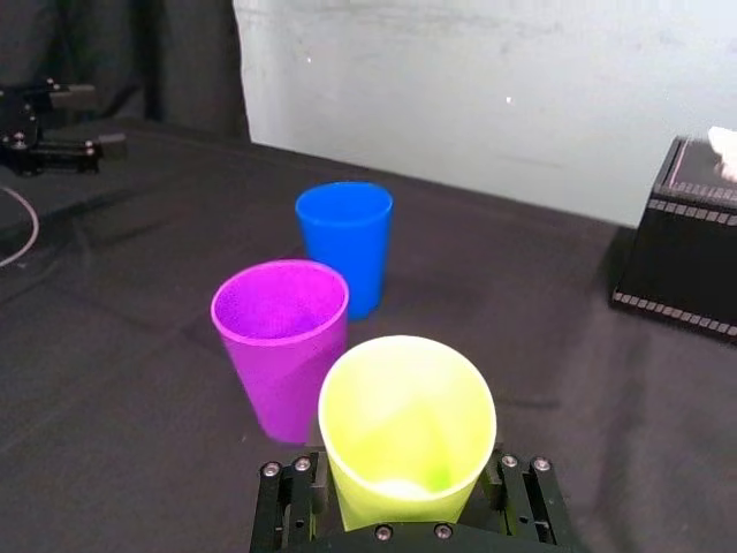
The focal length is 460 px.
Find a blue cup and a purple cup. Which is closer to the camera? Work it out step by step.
Blue cup: at (357, 248), depth ~ 28.6 cm
Purple cup: at (280, 313), depth ~ 25.0 cm
Depths: 25.0 < 28.6
Closer to the camera: purple cup
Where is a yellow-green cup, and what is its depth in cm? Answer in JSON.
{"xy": [408, 415], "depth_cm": 17.9}
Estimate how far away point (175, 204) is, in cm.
49.5
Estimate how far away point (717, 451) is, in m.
0.236
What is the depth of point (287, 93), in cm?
93.3
